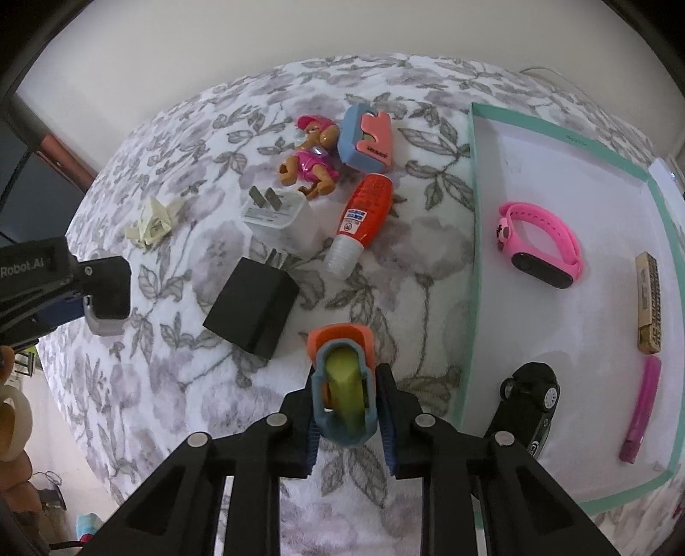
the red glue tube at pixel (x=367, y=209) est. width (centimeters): 2.4
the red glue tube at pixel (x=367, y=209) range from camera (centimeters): 15.6
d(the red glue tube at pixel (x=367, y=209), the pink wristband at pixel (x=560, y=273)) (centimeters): 12.5
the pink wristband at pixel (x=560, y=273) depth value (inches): 4.6
